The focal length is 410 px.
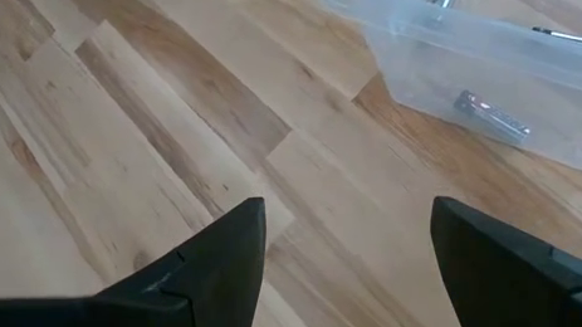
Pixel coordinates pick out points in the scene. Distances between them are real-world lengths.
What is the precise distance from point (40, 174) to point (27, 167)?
0.061 ft

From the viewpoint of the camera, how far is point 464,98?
269 millimetres

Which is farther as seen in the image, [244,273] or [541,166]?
[541,166]

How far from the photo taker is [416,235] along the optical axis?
0.857 feet

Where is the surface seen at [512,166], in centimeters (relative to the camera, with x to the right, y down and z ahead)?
(14.2, 0.2, 25.3)

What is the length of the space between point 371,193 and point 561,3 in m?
0.189

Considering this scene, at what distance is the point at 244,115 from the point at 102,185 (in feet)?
0.443

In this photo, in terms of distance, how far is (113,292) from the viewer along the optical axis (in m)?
0.064

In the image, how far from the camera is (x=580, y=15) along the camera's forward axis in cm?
26.3

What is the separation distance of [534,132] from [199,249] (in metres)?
0.252

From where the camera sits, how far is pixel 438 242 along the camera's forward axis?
101 mm

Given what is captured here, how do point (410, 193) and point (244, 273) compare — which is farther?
point (410, 193)

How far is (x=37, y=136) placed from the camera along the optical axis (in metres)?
0.387

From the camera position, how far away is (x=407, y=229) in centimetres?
26.4

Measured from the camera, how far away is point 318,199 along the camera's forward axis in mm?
288

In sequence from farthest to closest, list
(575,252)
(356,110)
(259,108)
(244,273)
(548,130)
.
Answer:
(259,108) → (356,110) → (548,130) → (575,252) → (244,273)

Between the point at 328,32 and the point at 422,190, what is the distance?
0.146 meters

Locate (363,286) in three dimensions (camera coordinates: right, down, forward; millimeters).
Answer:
(47, 79, 264)

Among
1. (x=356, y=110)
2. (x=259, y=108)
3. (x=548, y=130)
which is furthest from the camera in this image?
(x=259, y=108)

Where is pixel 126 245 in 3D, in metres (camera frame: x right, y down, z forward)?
(-0.127, 0.064, 0.326)

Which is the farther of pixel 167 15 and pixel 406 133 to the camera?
pixel 167 15

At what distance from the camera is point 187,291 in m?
0.062

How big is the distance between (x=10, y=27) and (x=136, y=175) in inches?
9.92
